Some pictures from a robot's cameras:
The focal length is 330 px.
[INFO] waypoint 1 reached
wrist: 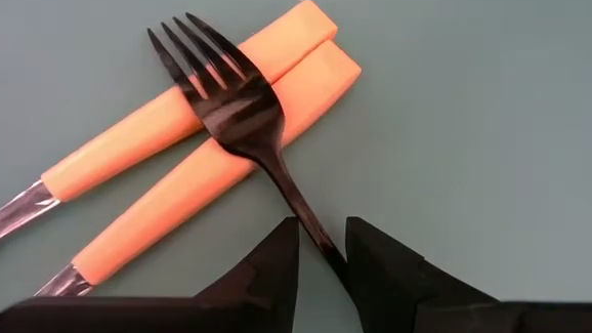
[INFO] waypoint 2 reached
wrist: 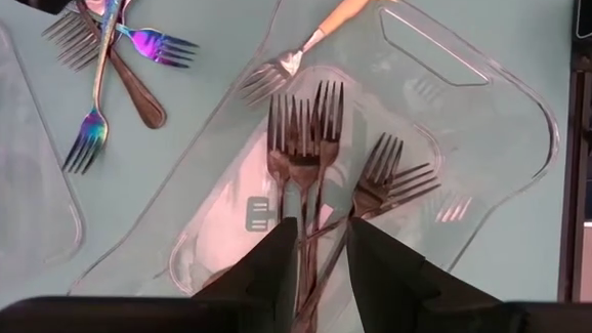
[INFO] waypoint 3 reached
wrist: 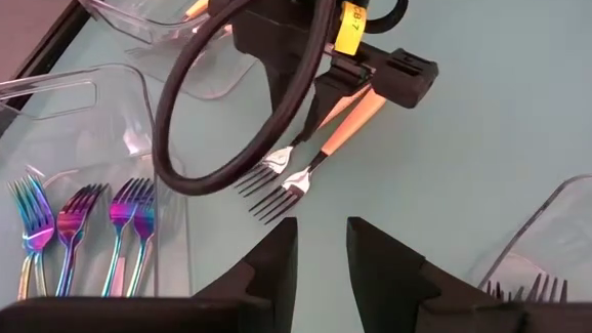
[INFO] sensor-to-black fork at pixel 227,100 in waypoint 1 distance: 10.6 centimetres.
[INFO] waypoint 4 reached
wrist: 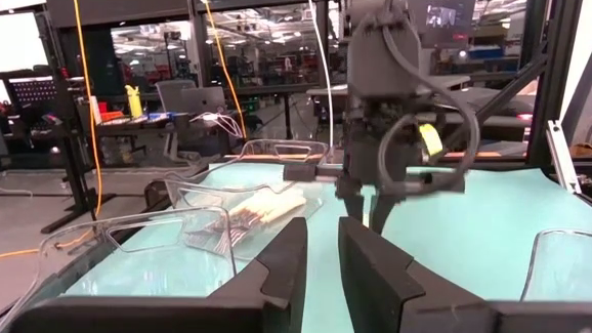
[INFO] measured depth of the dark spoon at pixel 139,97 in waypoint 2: 28.2 centimetres.
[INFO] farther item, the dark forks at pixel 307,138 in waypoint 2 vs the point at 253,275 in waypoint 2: The dark forks at pixel 307,138 in waypoint 2.
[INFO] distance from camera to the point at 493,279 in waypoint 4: 37.2 centimetres.
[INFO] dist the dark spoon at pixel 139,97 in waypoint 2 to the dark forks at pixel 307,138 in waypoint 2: 14.9 centimetres.
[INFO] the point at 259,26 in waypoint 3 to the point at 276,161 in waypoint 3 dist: 13.9 centimetres.
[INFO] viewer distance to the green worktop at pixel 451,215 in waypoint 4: 52.3 centimetres.
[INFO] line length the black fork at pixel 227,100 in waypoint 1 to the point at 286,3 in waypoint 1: 5.8 centimetres.
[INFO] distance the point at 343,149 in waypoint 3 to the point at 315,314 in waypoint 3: 15.1 centimetres.
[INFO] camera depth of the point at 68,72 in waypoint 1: 11.3 centimetres.
